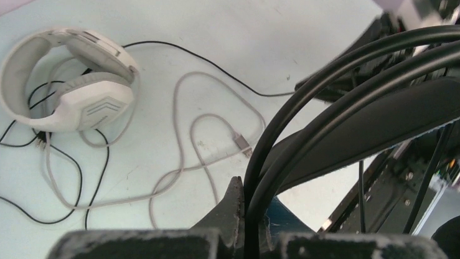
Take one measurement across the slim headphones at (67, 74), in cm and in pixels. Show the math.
Real size ~ 16.4 cm
Edges: (67, 28), (67, 131)
Size in the image = 131 - 28 = 103 px
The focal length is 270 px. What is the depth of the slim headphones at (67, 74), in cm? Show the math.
Depth = focal length * real size / size in the image = 270 * 16.4 / 103 = 43.0 cm
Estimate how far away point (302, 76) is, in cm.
59.2
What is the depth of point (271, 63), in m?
0.587
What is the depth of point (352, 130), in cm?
10.3
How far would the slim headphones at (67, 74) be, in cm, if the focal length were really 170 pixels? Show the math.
Depth = focal length * real size / size in the image = 170 * 16.4 / 103 = 27.1 cm
